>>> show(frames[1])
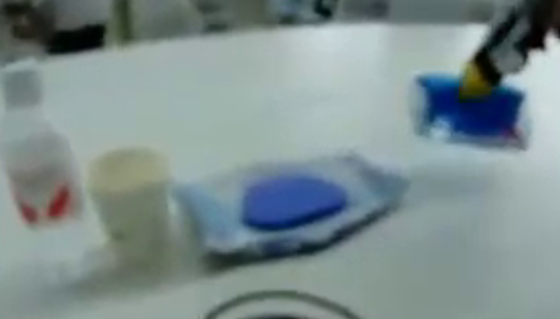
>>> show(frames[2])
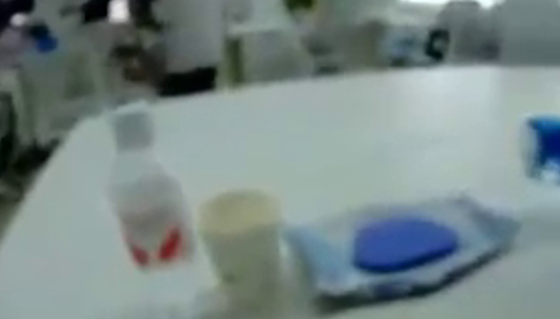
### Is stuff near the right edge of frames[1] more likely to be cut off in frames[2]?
yes

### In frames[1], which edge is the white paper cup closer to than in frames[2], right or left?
left

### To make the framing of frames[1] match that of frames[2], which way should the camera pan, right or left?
left

